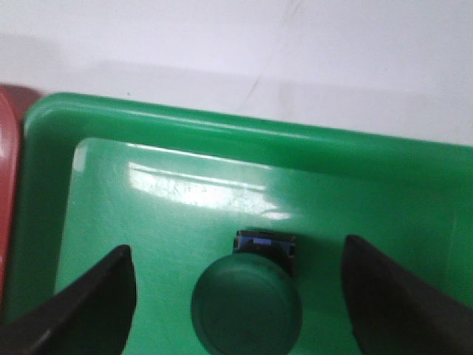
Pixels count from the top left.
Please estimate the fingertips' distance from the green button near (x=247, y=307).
15 millimetres
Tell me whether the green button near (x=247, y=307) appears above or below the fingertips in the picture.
below
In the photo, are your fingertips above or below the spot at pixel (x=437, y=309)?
above
